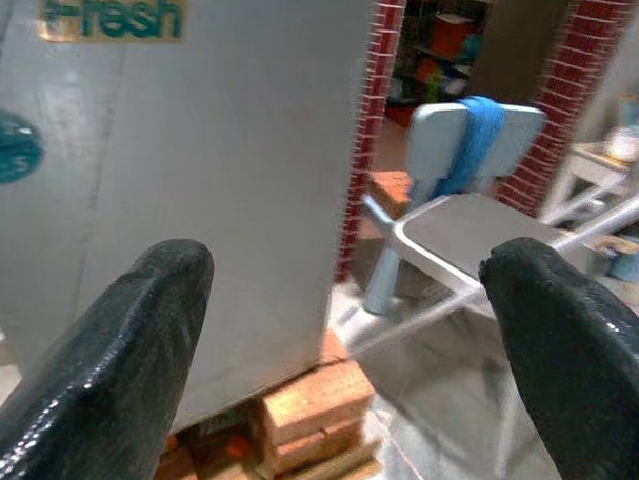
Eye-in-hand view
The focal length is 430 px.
1. Tell me the depth offset from the spot at pixel <274, 68> to the blue cloth at <474, 137>.
A: 106 centimeters B: 217 centimeters C: 444 centimeters D: 51 centimeters
D
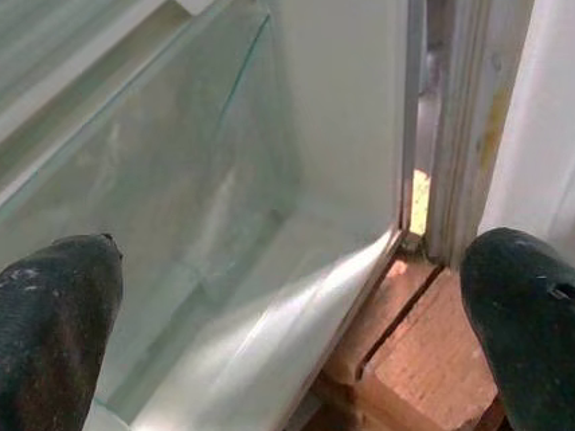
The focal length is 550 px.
2. Tell me the depth offset from the spot at pixel <26, 160> to the spot at pixel <449, 167>.
A: 29 centimeters B: 14 centimeters C: 57 centimeters
B
